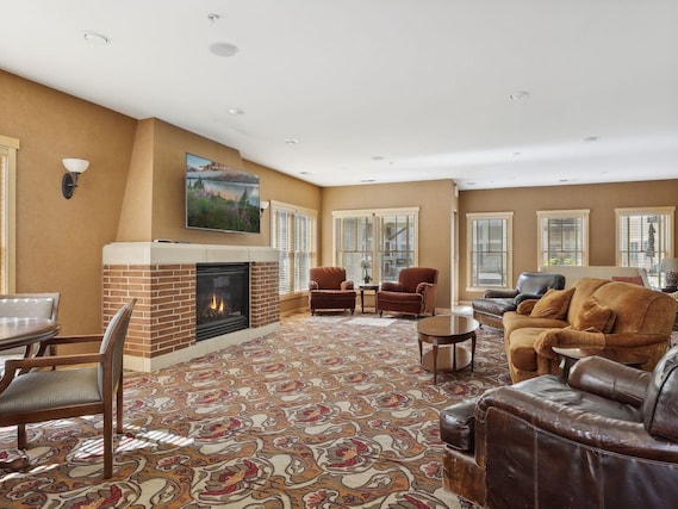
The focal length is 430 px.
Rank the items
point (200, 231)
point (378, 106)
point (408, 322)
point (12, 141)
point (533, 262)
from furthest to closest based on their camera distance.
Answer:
point (533, 262)
point (408, 322)
point (200, 231)
point (378, 106)
point (12, 141)

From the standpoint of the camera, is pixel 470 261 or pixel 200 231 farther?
pixel 470 261

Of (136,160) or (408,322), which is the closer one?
(136,160)

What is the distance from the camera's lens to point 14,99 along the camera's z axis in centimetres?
368

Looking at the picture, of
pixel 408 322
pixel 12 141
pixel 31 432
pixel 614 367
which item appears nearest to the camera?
pixel 614 367

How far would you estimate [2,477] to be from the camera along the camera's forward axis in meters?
2.20

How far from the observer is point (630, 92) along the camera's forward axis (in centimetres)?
392

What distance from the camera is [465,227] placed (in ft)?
31.6

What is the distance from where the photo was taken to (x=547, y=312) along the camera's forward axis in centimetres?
446

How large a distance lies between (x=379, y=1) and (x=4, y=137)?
3.20 m

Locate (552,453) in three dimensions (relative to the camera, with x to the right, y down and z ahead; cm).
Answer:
(72, 67, 145)

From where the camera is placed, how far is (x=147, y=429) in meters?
2.79

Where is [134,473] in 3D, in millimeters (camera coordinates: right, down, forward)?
(-1053, 1127, 2234)

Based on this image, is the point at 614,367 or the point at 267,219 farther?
the point at 267,219

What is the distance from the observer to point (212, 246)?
16.7 ft

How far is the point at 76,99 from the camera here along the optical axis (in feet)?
13.7

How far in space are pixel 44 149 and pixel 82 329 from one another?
1.72 meters

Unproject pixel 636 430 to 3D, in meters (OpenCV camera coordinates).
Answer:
(0.91, 0.54, 1.32)

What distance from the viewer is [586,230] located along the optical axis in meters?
8.75

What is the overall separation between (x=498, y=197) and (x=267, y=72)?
23.5ft

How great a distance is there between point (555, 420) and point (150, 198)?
4.33 metres

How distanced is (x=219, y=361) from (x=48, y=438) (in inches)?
77.2

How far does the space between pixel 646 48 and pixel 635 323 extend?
6.49 feet
